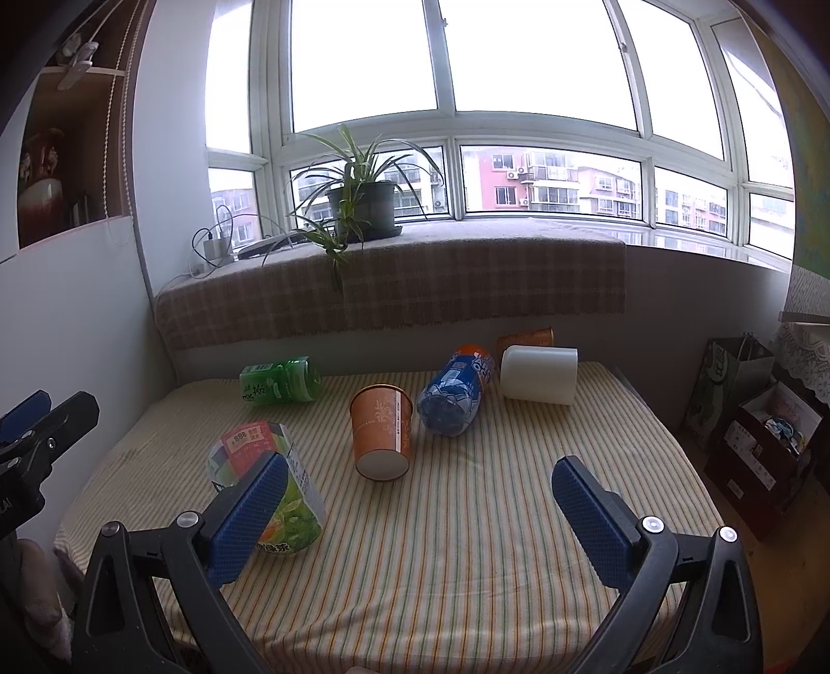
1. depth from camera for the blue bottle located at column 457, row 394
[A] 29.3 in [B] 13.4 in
[B]
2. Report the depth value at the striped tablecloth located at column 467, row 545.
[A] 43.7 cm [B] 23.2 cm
[B]
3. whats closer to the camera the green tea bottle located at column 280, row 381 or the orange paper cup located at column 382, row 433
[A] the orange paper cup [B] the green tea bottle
[A]
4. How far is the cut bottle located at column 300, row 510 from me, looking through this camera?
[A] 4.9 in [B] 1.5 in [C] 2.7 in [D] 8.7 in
[D]
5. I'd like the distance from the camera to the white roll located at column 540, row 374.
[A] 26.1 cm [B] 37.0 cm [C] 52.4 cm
[B]
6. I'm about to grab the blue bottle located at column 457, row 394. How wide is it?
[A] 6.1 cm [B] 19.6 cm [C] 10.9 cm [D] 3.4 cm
[A]
